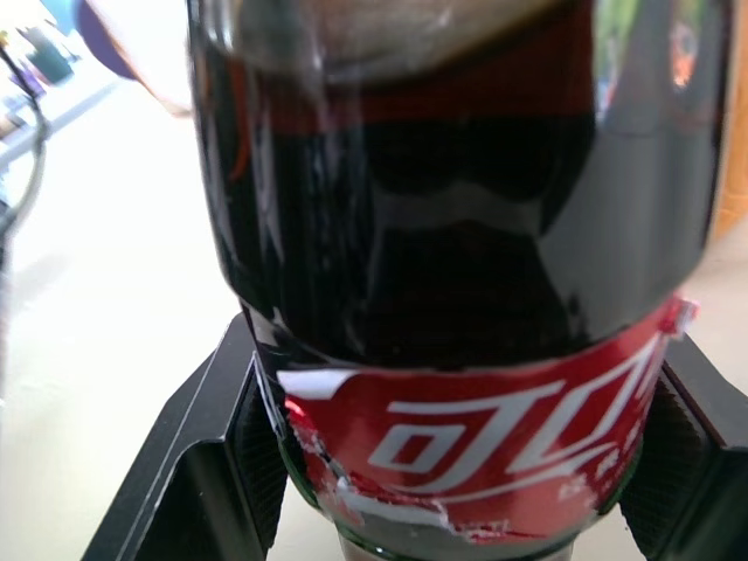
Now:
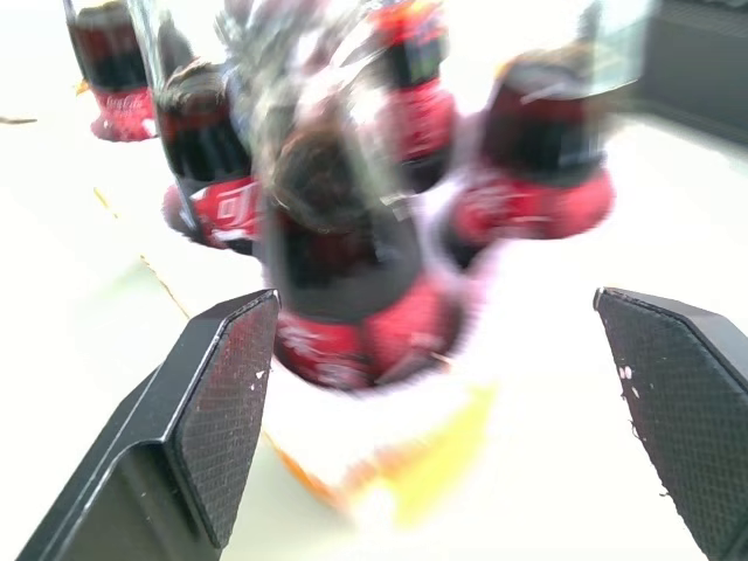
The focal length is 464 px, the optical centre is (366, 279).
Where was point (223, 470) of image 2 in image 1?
on the gripper
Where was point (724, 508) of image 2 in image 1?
on the gripper
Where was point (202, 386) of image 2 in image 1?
on the gripper
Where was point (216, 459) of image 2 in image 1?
on the gripper
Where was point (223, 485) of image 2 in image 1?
on the gripper
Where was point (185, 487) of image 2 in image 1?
on the gripper
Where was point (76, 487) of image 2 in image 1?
on the gripper
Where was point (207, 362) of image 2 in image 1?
on the gripper
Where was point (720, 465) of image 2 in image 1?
on the gripper
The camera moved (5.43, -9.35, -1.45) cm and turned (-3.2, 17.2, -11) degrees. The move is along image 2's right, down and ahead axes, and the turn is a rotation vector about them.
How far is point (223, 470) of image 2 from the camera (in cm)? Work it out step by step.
Match in image 1: it moves with the camera, so can't triangulate
Estimated depth ≈ 7.0 cm
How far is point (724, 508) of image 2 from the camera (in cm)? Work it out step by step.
Match in image 1: it moves with the camera, so can't triangulate
Estimated depth ≈ 6.5 cm
